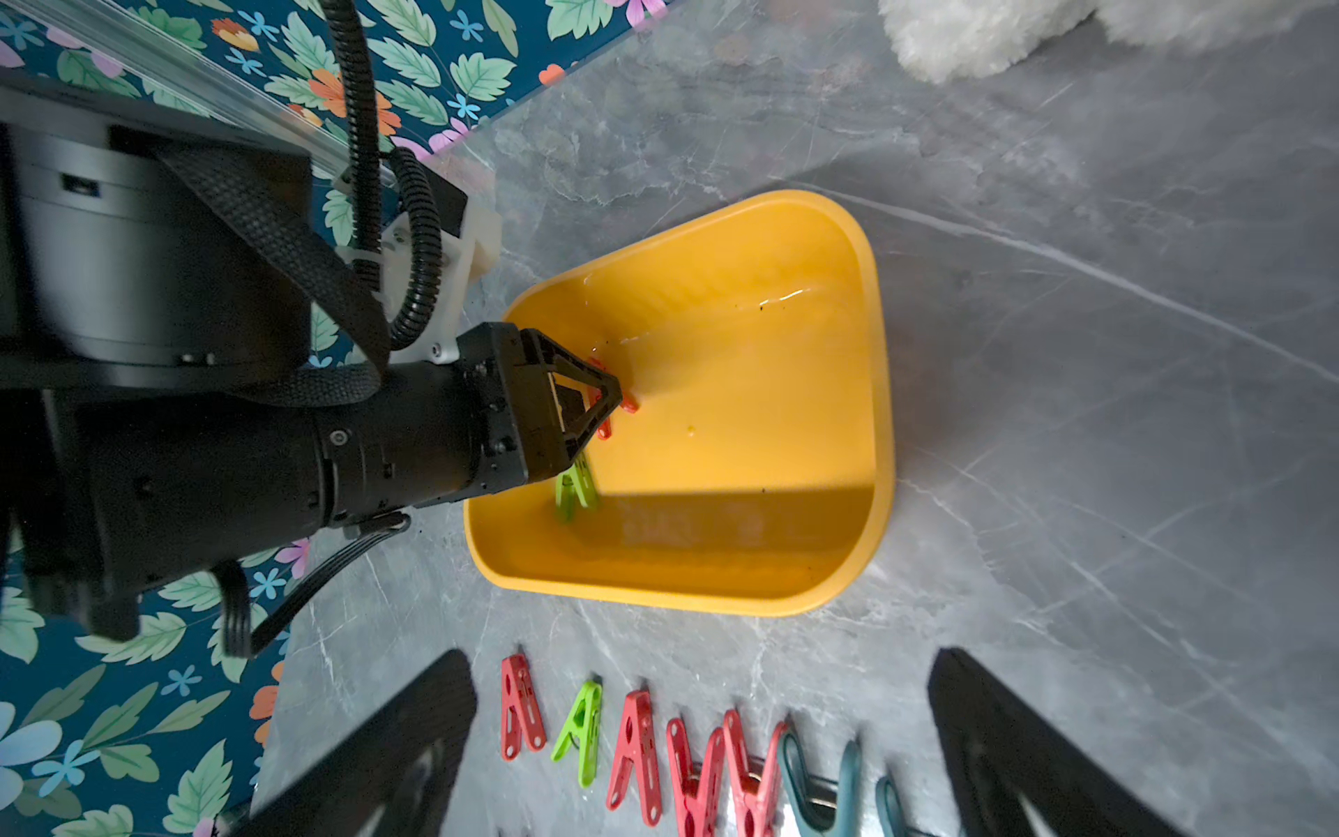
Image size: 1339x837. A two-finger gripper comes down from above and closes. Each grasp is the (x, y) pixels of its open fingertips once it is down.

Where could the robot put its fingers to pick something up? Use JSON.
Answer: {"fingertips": [[563, 705], [613, 748]]}

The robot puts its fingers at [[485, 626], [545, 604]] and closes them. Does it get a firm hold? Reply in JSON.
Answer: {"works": false, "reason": "misses"}

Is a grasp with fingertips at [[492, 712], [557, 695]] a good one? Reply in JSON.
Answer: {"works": true}

